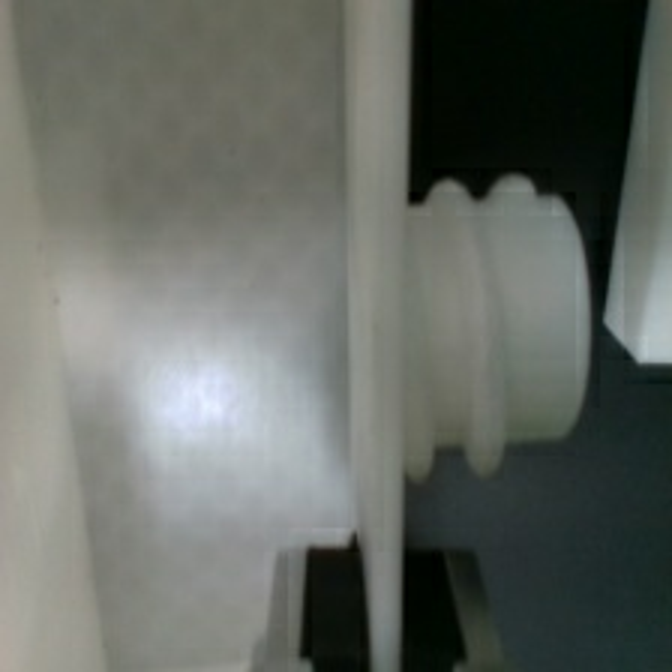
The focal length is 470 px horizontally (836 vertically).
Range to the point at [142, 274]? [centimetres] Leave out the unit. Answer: 10.3
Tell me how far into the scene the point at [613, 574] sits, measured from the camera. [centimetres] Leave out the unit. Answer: 12.0
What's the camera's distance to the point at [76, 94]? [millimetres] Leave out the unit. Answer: 95
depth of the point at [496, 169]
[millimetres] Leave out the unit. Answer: 97
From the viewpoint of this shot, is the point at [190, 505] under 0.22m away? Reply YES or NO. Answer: YES
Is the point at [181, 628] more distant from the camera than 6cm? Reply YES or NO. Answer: YES
